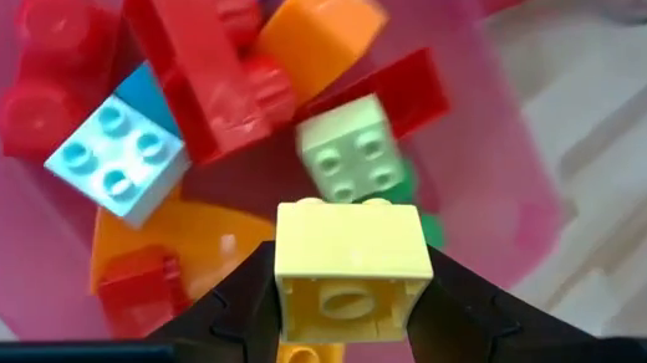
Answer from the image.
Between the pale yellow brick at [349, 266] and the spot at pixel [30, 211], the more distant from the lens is the spot at pixel [30, 211].
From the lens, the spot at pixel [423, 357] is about 0.086 m away.
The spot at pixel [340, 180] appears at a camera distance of 0.154 m.
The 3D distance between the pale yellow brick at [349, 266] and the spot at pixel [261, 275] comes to 0.018 m.
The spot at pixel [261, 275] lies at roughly 0.082 m from the camera.
